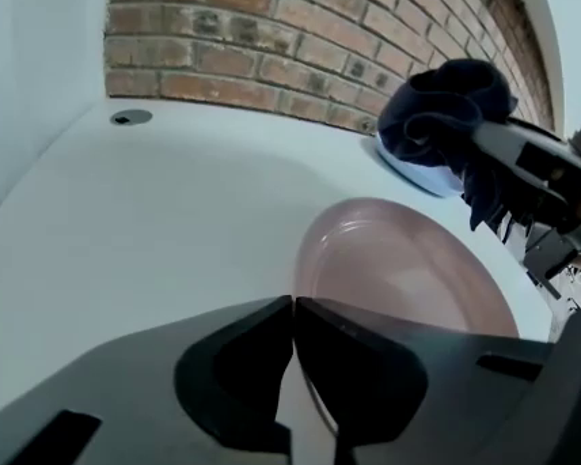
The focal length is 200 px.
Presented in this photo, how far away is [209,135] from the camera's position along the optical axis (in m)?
0.264

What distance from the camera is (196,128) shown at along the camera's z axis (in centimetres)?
26.6

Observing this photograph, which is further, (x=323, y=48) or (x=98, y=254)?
(x=323, y=48)

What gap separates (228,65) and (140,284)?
14.98 inches

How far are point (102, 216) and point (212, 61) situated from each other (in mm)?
327

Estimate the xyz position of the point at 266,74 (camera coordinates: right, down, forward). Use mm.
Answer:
(-46, -304, 323)

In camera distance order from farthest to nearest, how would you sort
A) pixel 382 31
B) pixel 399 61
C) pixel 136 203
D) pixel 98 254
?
pixel 399 61 > pixel 382 31 > pixel 136 203 > pixel 98 254

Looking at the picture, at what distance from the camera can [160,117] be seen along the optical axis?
259 mm

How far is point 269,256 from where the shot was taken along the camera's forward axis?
16.8 centimetres

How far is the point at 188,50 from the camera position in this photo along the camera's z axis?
249 millimetres

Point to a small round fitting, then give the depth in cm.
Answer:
[132,117], 23.6 cm

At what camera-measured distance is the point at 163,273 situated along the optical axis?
0.438ft

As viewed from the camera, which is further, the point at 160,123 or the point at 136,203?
the point at 160,123

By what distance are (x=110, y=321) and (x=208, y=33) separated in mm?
417

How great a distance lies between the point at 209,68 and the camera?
11.26 inches

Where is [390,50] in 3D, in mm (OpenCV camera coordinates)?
(234, -404, 331)

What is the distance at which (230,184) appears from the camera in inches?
8.34

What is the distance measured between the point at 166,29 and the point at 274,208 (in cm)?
36.2
